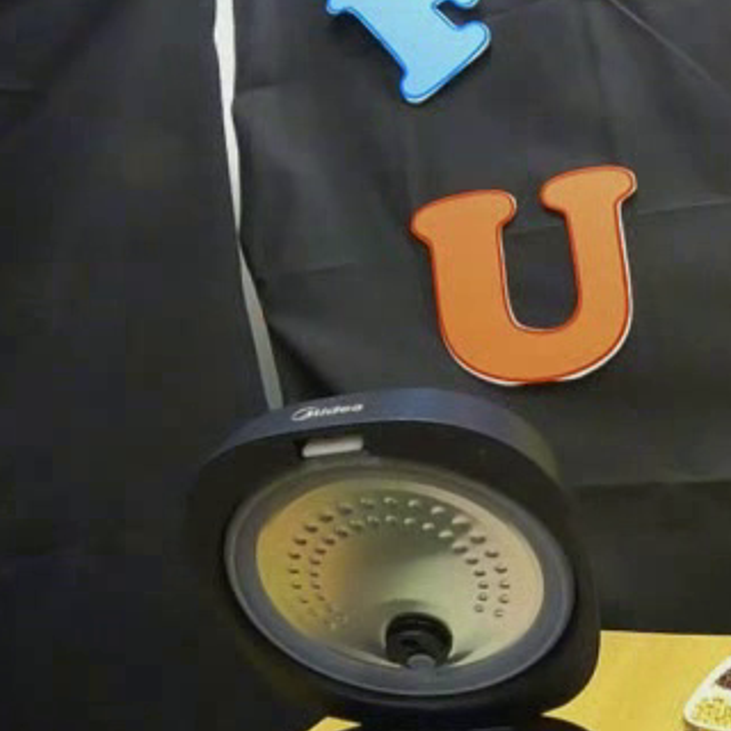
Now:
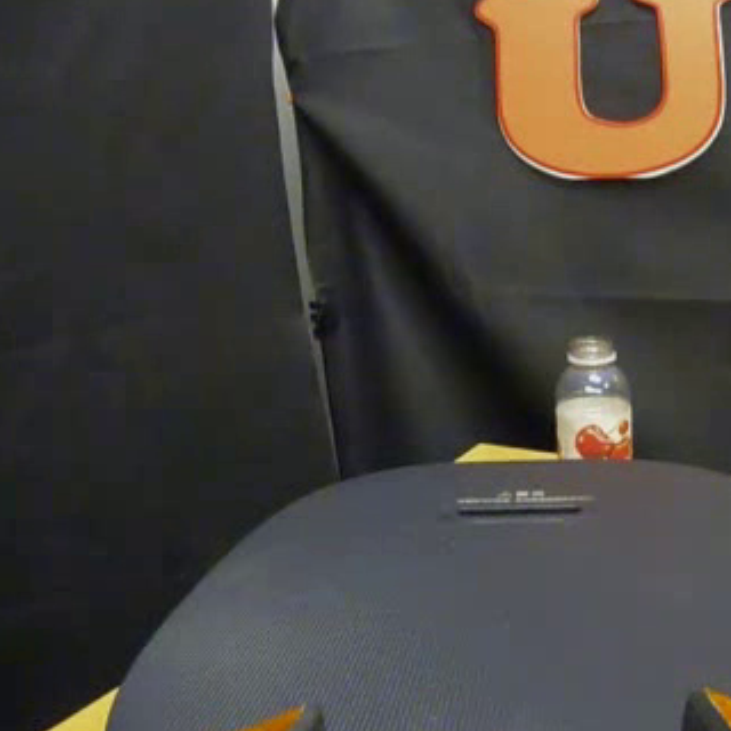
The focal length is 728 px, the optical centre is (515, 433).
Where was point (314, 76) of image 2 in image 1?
[279, 294]
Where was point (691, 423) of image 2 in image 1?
[630, 591]
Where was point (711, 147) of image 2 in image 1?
[624, 345]
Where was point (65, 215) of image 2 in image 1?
[79, 434]
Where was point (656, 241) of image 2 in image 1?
[586, 433]
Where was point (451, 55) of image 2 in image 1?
[395, 271]
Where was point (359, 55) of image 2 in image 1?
[317, 274]
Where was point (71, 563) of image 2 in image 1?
[115, 726]
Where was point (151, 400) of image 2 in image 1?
[171, 588]
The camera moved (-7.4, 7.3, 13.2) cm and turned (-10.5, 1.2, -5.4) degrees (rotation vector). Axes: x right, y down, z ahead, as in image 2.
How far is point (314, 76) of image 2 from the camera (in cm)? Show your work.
Same point in image 1: (279, 294)
Lens distortion: too large to triangulate
Depth ≈ 81.0 cm
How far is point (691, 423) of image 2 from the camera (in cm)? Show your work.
Same point in image 1: (630, 591)
Lens distortion: too large to triangulate
Depth ≈ 74.7 cm
